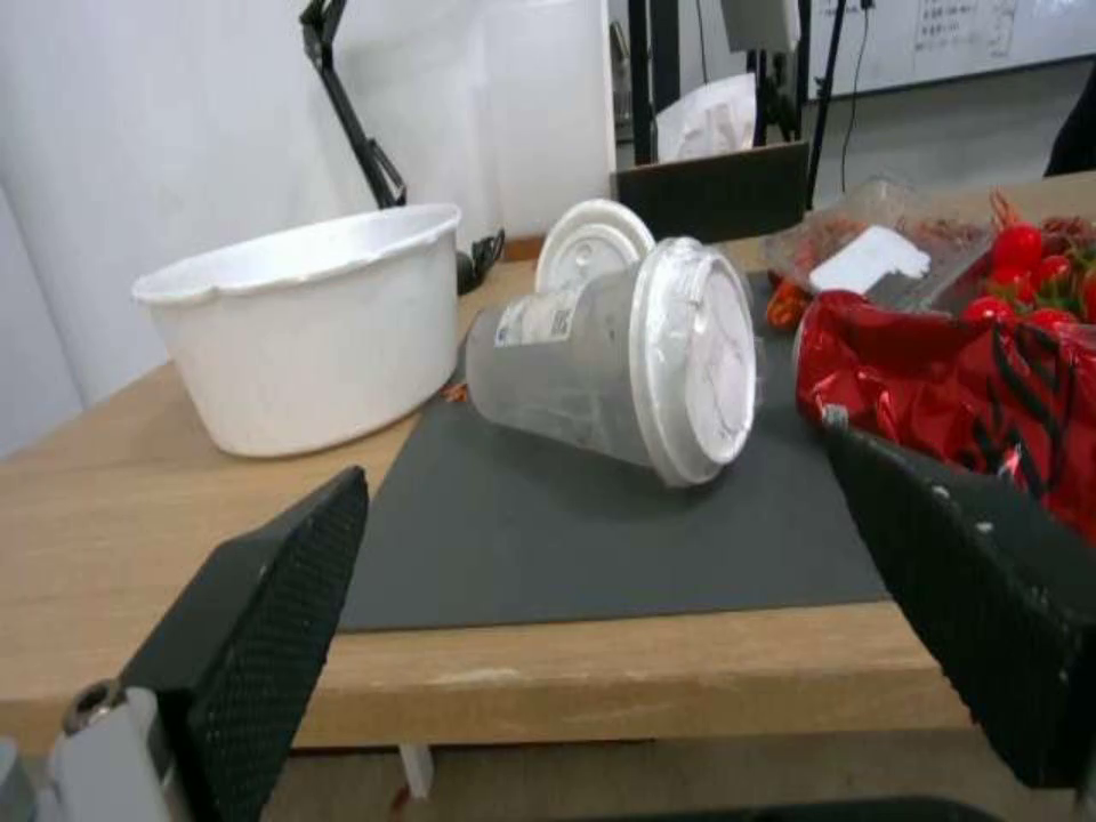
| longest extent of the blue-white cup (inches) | 5.1 |
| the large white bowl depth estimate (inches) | 12.6 |
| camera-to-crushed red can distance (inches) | 8.5 |
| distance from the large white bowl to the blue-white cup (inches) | 6.1 |
